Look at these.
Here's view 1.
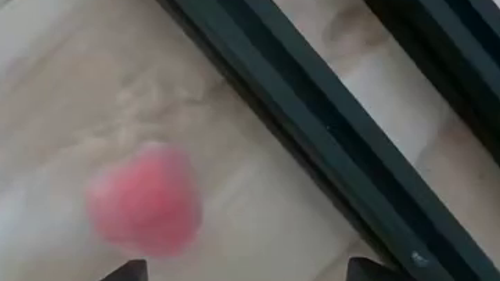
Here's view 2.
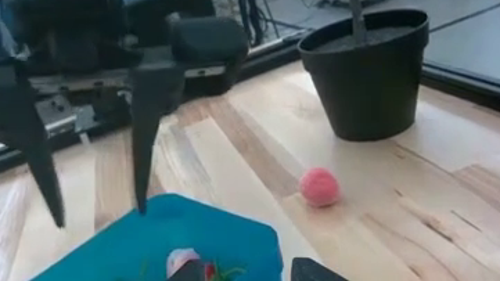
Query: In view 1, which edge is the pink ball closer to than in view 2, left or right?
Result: Left.
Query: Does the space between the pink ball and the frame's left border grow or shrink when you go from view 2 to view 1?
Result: Shrink.
